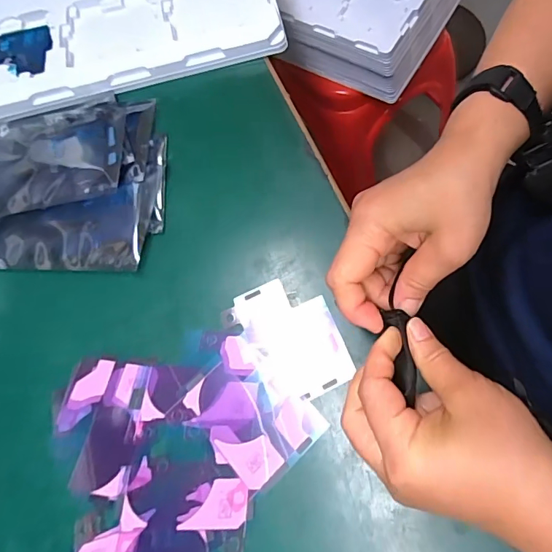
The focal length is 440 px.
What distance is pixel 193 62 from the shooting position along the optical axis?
1.320 feet

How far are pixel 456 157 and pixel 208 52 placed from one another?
0.902 ft

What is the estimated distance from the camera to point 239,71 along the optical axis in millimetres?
411

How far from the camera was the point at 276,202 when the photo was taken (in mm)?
362

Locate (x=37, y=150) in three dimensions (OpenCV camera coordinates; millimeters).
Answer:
(-189, -108, 396)

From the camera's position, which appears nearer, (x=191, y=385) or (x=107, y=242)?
(x=191, y=385)

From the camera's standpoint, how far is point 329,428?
30.2 centimetres

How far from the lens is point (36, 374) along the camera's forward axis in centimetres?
36.1

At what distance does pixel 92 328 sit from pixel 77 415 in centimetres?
5.6

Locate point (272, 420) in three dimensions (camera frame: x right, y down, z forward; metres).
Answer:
(0.003, 0.090, 0.312)

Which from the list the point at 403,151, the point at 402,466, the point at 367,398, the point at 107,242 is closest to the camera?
the point at 402,466

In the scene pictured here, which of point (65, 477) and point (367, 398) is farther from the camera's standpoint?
point (65, 477)

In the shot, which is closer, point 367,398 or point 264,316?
point 367,398

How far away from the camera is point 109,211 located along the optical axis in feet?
1.228

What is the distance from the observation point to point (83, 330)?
36.1cm

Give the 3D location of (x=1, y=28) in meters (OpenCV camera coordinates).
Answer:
(-0.267, -0.252, 0.466)

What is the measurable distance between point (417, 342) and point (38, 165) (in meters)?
0.330

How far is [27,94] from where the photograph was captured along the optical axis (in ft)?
1.397

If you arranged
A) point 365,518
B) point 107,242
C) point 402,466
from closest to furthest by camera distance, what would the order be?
point 402,466 < point 365,518 < point 107,242

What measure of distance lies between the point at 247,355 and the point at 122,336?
0.091 m

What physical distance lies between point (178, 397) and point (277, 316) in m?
0.080

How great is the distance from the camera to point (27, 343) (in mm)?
370

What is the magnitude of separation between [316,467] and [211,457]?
67 mm
